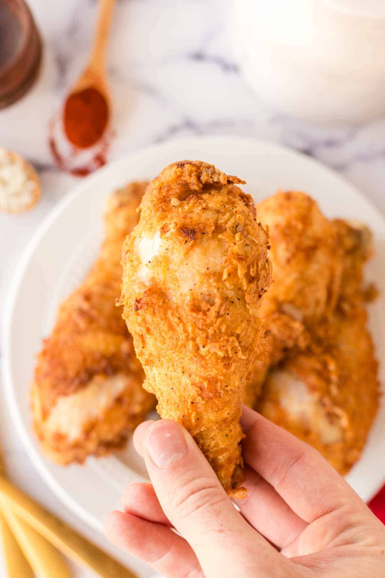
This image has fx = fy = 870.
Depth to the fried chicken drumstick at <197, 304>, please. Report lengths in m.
0.318m
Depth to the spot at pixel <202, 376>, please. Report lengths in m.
0.331m
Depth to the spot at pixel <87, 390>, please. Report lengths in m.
0.451m
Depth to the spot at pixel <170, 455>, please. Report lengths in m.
0.333m
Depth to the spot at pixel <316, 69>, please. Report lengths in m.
0.436m
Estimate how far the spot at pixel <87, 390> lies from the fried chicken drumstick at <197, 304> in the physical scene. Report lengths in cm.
15.2cm
